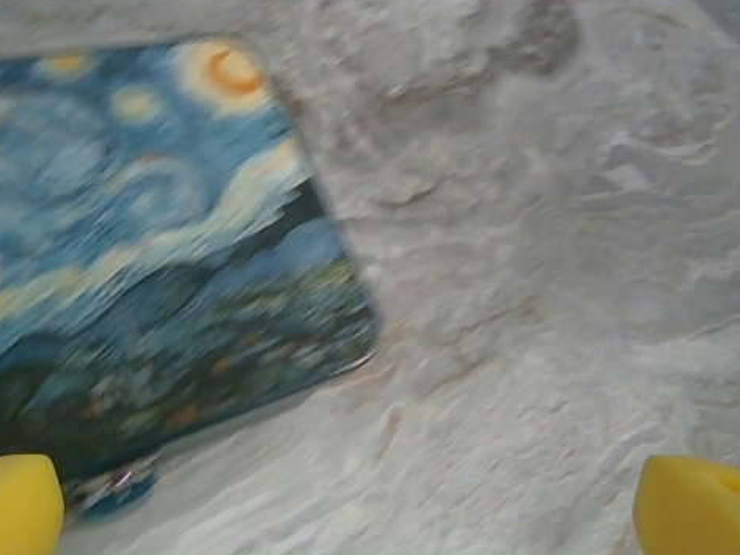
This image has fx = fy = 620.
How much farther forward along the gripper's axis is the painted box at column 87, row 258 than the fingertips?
8.3 centimetres
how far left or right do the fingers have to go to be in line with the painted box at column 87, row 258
left by 6.9 centimetres
